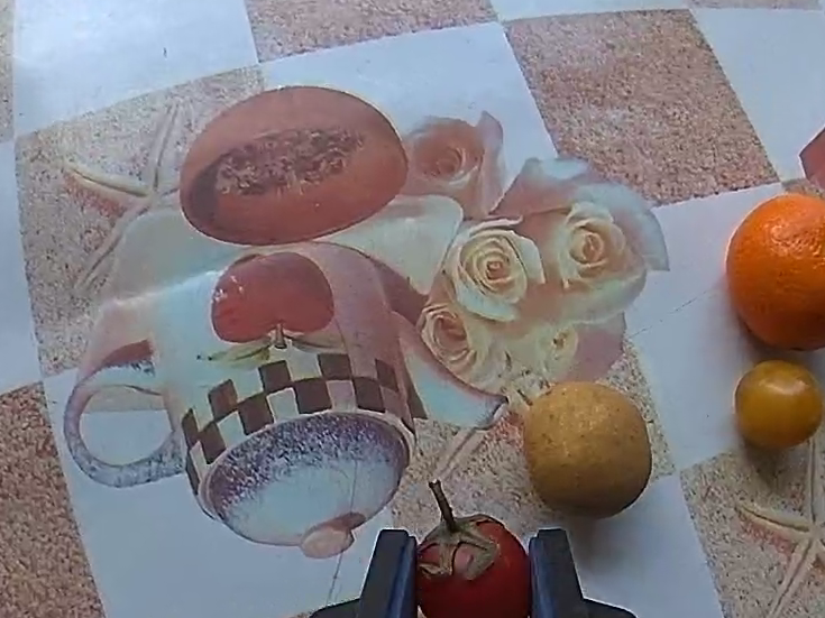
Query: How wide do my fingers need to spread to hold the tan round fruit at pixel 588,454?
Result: approximately 2.5 cm
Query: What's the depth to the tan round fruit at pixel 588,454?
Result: approximately 12.9 cm
